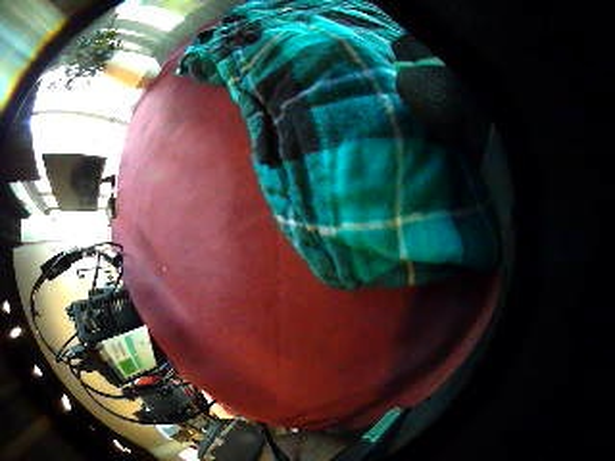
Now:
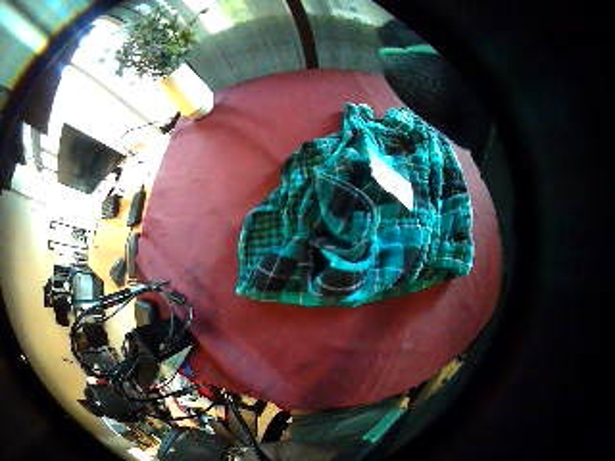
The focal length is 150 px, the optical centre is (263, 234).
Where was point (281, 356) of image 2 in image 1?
[272, 257]
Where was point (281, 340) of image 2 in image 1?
[265, 227]
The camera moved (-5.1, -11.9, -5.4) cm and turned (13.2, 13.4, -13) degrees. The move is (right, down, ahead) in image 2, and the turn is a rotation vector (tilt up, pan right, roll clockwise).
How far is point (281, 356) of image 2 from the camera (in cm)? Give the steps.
Same point in image 1: (272, 257)
Lens distortion: too large to triangulate
Estimated depth ≈ 16.2 cm
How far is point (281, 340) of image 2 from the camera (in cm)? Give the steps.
Same point in image 1: (265, 227)
Lens distortion: too large to triangulate
Estimated depth ≈ 16.7 cm
